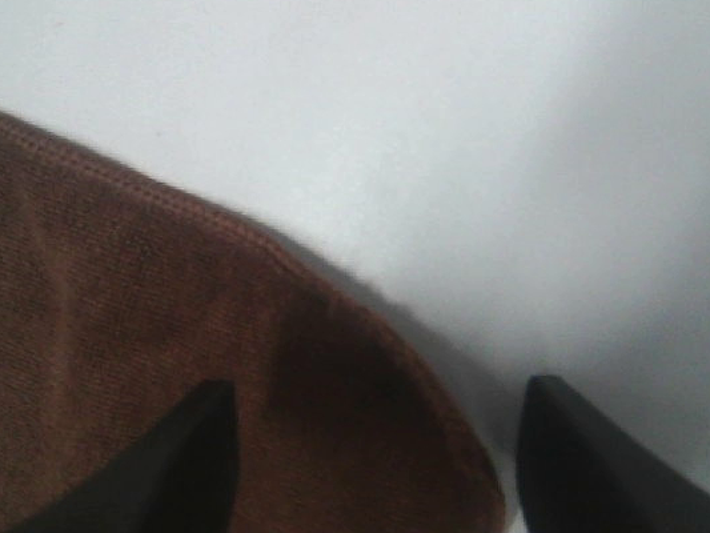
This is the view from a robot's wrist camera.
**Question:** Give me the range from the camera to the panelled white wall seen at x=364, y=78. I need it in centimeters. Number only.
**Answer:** not in the image

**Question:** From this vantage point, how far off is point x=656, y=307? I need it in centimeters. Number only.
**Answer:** 12.5

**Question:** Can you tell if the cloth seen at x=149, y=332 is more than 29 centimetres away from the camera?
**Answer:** no

